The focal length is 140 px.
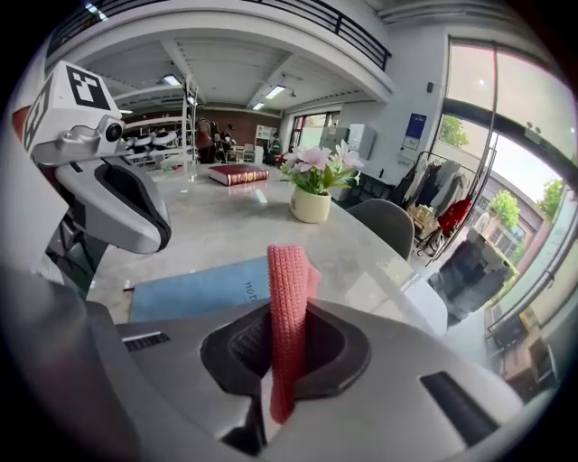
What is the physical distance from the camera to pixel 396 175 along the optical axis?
211.6 cm

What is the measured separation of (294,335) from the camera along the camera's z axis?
0.069 m

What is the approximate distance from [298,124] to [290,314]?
628.1 centimetres

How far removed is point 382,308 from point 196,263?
0.311 meters

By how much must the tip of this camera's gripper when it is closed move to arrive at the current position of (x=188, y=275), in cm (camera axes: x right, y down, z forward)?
(-14.2, 1.3, 5.7)

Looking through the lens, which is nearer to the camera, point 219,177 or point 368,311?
point 368,311

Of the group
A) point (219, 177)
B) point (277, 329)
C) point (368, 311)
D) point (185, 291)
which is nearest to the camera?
point (277, 329)

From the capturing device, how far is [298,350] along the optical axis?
71mm

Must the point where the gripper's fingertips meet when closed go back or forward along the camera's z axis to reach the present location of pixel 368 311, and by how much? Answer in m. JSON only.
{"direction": "forward", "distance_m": 0.069}

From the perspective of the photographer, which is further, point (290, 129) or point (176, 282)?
point (290, 129)

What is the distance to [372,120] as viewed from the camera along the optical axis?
2.257 m

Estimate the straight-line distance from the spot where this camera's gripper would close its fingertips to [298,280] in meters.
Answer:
0.038

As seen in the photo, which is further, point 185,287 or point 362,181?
point 362,181

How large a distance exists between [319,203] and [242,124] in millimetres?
6463

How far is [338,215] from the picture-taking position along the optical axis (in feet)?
1.465

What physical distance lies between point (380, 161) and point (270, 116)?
4.972 metres

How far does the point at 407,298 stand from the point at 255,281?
287 mm

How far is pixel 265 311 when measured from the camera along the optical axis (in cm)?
8.0

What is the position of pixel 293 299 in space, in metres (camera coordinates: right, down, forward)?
(0.001, 0.039, 0.072)

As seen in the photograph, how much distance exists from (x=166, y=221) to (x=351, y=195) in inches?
133.42

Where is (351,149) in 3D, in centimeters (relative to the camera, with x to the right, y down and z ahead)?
(130.4, -174.2, 256.2)

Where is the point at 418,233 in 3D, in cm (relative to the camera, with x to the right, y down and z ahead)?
(242.7, 7.0, 204.4)

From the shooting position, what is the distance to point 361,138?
2298 mm

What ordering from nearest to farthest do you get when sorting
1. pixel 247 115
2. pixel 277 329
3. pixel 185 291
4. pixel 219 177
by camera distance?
pixel 277 329 → pixel 185 291 → pixel 219 177 → pixel 247 115

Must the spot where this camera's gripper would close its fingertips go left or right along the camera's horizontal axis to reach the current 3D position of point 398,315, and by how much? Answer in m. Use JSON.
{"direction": "right", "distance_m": 0.187}

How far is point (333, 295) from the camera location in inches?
7.61

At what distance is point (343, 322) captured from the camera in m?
0.062
